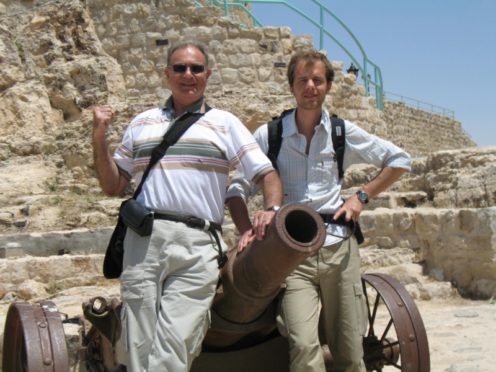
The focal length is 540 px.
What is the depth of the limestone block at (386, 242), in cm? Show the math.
Endpoints: (376, 243), (393, 243)
Actual span ≈ 23.0 cm
Apparent span = 393 - 376 = 17 px
Distance from the camera = focal length × actual span / apparent span = 540 × 23.0 / 17 = 730.6 cm
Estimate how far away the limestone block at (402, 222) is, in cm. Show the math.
Endpoints: (401, 210), (401, 232)
Actual span ≈ 28.3 cm
Apparent span = 232 - 210 = 22 px
Distance from the camera = focal length × actual span / apparent span = 540 × 28.3 / 22 = 694.6 cm
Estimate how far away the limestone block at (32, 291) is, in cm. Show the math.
Endpoints: (16, 291), (45, 288)
Actual span ≈ 32.2 cm
Apparent span = √((45 - 16)² + (291 - 288)²) = 29 px
Distance from the camera = focal length × actual span / apparent span = 540 × 32.2 / 29 = 599.6 cm
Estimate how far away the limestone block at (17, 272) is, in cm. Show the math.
Endpoints: (0, 272), (28, 273)
Actual span ≈ 32.0 cm
Apparent span = √((28 - 0)² + (273 - 272)²) = 28 px
Distance from the camera = focal length × actual span / apparent span = 540 × 32.0 / 28 = 617.1 cm
